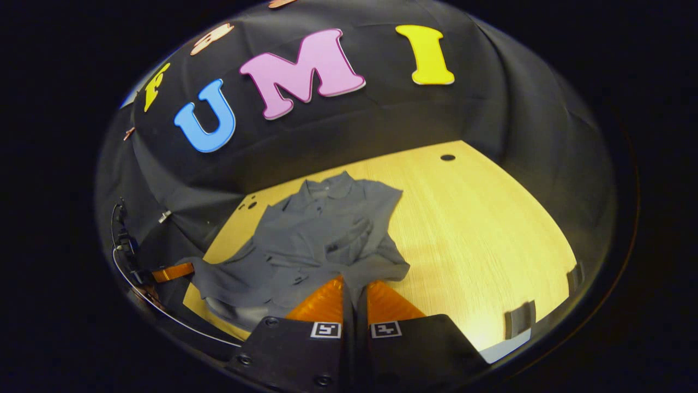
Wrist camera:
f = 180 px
**Is the camera closer to the spot at (361, 239) than to the spot at (394, 195)?**
Yep.

**Is the camera closer to the spot at (388, 299) than to the spot at (396, 323)?**
Nope.

**Is the camera closer to the spot at (248, 147) than to the spot at (230, 196)?**
Yep.

**Kindly provide the distance between the spot at (230, 196) and the spot at (393, 295). No need to be exact. Use a full sentence.**
The Euclidean distance from the spot at (230, 196) to the spot at (393, 295) measures 1003 mm.

**Distance of the spot at (393, 295) from the lens? No need to be exact. Use a full sentence.**
Seen from the camera, the spot at (393, 295) lies at a depth of 101 mm.

